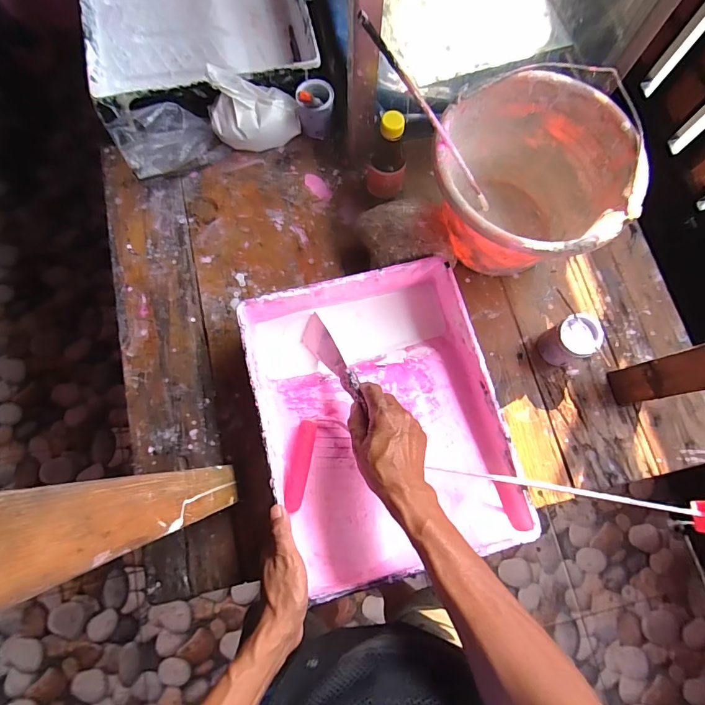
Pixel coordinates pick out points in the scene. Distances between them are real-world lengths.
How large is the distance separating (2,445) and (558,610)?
5.725 ft

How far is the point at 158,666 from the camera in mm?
1141

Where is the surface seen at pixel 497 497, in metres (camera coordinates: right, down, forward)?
(0.173, 0.173, 0.493)

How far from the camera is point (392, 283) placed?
21.65 inches

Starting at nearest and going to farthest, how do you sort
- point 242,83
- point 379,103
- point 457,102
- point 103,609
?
point 457,102 < point 379,103 < point 242,83 < point 103,609

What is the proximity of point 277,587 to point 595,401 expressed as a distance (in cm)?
47.3

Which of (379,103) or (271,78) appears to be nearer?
(379,103)

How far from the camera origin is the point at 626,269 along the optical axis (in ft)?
2.044

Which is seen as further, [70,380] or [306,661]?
[70,380]

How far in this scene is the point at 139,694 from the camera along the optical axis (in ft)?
3.720

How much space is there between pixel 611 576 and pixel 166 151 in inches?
59.96

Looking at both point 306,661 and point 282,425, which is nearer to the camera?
point 306,661

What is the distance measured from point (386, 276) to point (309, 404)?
19.4 centimetres

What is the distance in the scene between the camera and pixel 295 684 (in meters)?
0.401

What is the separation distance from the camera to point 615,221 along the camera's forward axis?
468mm

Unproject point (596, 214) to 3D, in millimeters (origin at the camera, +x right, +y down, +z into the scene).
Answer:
(316, -179, 535)

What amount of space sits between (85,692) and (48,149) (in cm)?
185.6

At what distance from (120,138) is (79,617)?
127.7 centimetres

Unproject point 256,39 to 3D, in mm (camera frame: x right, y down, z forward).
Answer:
(-167, -546, 719)

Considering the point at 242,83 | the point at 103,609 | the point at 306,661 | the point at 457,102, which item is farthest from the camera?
the point at 103,609

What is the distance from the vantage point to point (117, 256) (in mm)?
623

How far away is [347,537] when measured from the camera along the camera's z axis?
0.471 metres

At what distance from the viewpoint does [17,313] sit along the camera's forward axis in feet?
4.564
